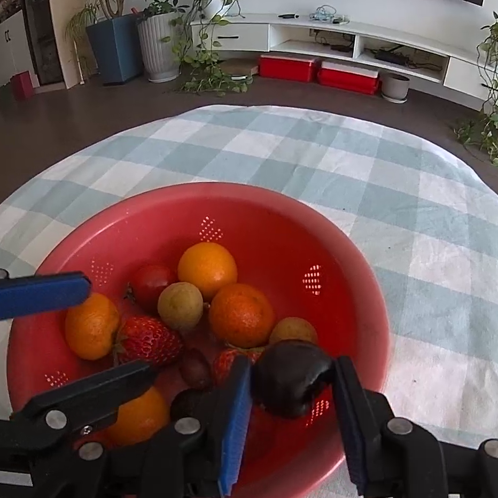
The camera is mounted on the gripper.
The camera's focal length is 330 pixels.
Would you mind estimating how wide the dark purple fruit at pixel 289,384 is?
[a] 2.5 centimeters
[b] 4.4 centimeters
[a] 2.5 centimeters
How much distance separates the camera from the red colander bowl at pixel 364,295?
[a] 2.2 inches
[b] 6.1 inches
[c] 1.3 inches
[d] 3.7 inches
[b] 6.1 inches
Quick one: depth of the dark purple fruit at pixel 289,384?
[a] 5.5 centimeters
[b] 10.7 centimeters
[b] 10.7 centimeters
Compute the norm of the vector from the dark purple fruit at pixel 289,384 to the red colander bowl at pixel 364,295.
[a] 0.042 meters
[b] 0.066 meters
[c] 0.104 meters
[b] 0.066 meters
